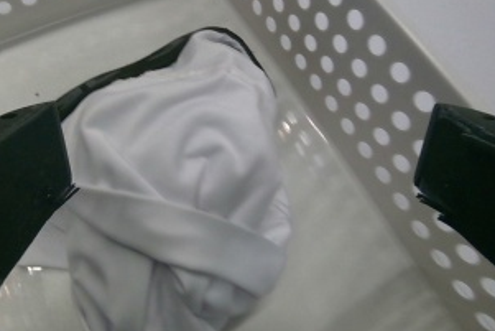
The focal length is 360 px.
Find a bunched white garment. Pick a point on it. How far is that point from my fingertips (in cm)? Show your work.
Where the fingertips would meet: pixel (231, 132), depth: about 10.8 cm
Bunched white garment: pixel (185, 190), depth: about 12.0 cm
Ahead = object depth - fingertip depth = 12.0 - 10.8 = 1.2 cm
Right of the fingertips: about -1.5 cm
Down from the fingertips: about 1.9 cm
Distance = sqrt(ahead^2 + right^2 + down^2) = sqrt(1.2^2 + (-1.5)^2 + 1.9^2) = 2.7 cm
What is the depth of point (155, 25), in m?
0.230
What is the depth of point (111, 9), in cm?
23.2
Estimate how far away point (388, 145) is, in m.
0.164
